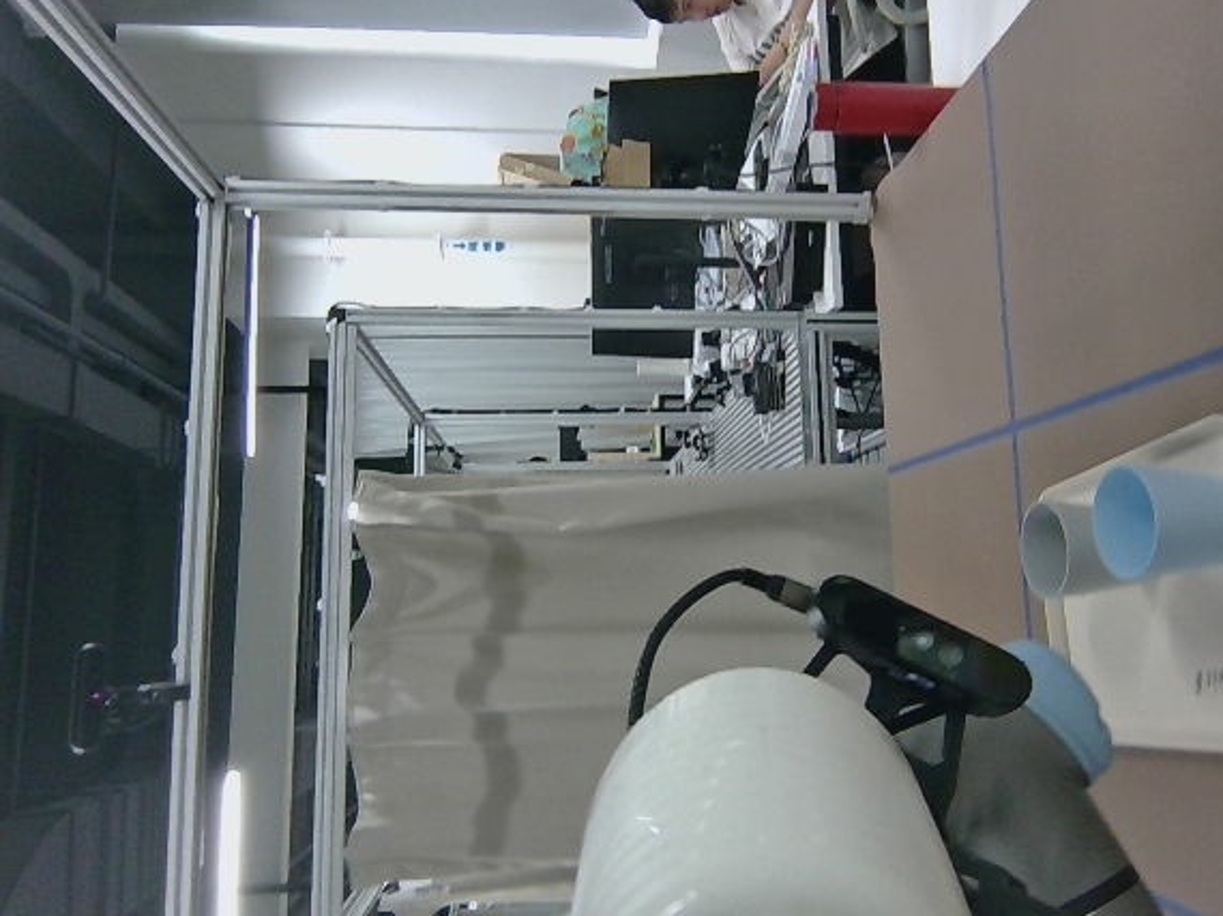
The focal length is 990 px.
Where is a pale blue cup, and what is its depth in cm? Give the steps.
Pixel: (1161, 520)
Edges: (1168, 468), (1182, 568)
Apparent size = sqrt((1182 - 1168)**2 + (568 - 468)**2) = 101 px
Real size ~ 6.6 cm
Distance from the camera = focal length * real size / apparent size = 990 * 6.6 / 101 = 64.7 cm
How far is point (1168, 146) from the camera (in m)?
0.749
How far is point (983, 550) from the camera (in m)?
1.083
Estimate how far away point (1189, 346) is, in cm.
72.6
